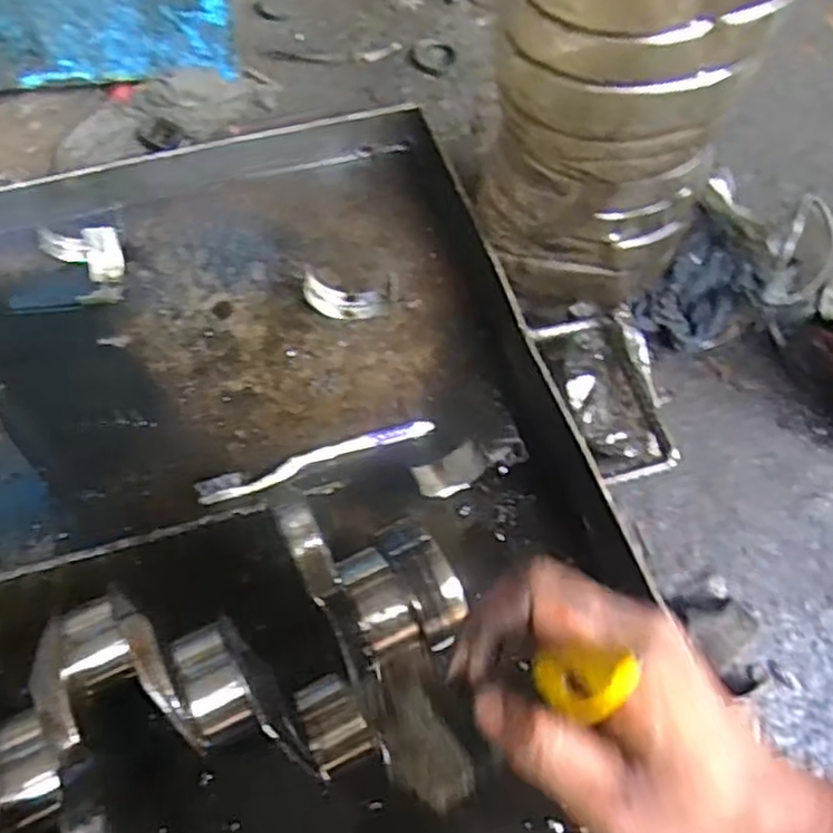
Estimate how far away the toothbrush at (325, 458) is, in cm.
56.8
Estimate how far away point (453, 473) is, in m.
0.550
